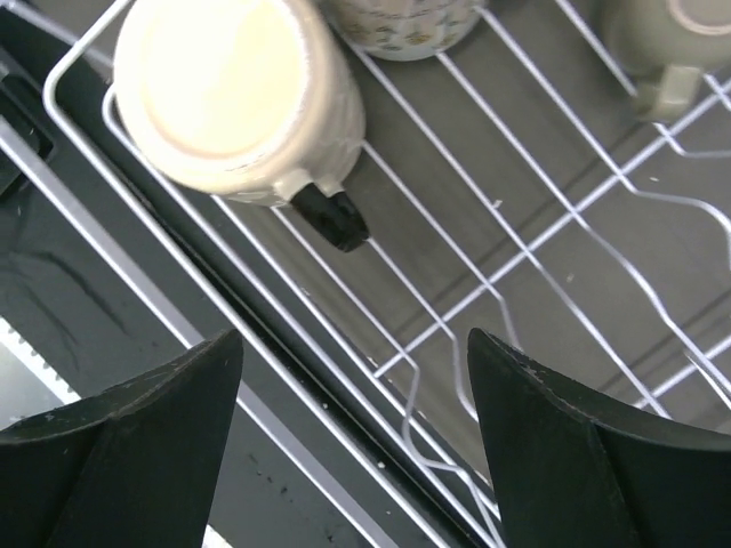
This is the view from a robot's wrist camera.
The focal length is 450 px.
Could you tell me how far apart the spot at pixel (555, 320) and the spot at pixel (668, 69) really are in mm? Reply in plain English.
From the spot at pixel (555, 320) to the spot at pixel (668, 69) it is 139 millimetres.
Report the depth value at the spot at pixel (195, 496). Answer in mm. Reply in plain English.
Seen from the camera, the spot at pixel (195, 496) lies at a depth of 106 millimetres.
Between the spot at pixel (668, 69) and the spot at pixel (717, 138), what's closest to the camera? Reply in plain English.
From the camera's viewpoint, the closer of the spot at pixel (668, 69) and the spot at pixel (717, 138) is the spot at pixel (668, 69).
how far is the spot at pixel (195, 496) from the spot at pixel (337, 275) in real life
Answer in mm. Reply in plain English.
The actual distance between the spot at pixel (337, 275) and the spot at pixel (195, 496) is close to 172 millimetres.
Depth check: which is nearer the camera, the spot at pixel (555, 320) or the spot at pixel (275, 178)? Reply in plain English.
Between the spot at pixel (555, 320) and the spot at pixel (275, 178), the one that comes first in depth is the spot at pixel (275, 178).
